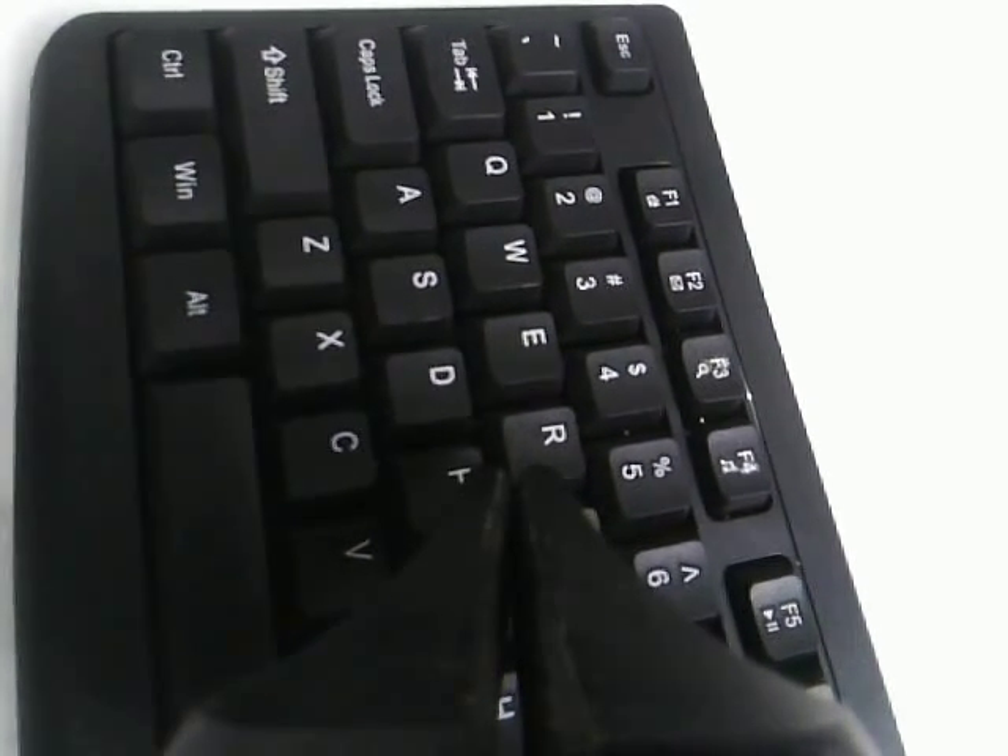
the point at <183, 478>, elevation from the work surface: 1.5 cm
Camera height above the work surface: 15.4 cm
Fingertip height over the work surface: 3.3 cm
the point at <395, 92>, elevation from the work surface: 1.6 cm
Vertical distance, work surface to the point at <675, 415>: 1.6 cm
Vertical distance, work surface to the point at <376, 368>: 1.5 cm
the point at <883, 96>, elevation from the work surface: 0.0 cm
